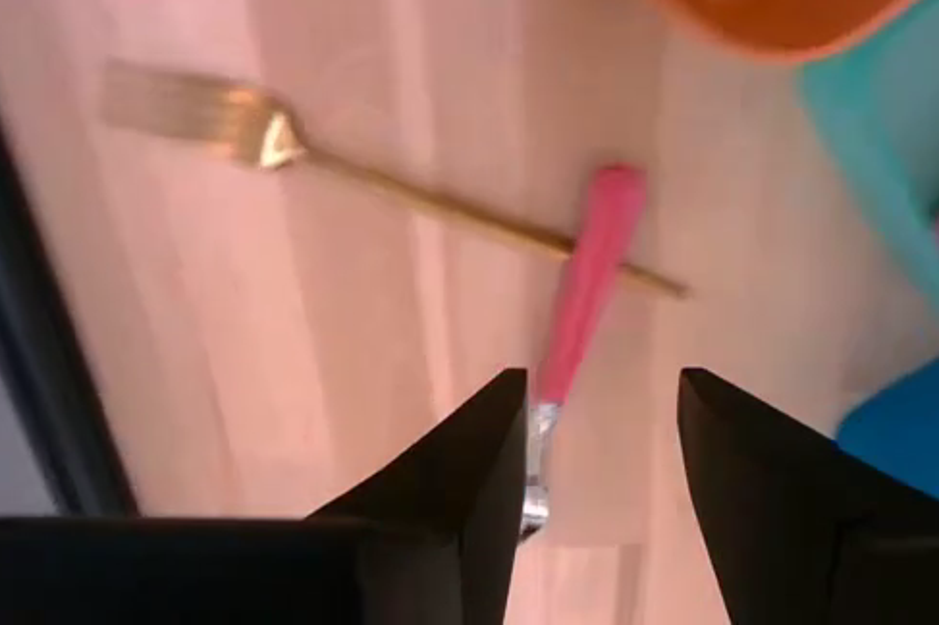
Can you tell me how I should move the hand, sideways, vertically and forward or back, to get to the gold fork @ (x=405, y=191), in centimeters? A rough figure will do. Don't use digits.
=> six centimetres to the left / one centimetre up / thirteen centimetres forward
Approach-axis distance from fingertips to the pink-handled utensil @ (x=581, y=278), please. Answer in centimeters. A rough figure will do. Don't use digits.
=> twelve centimetres
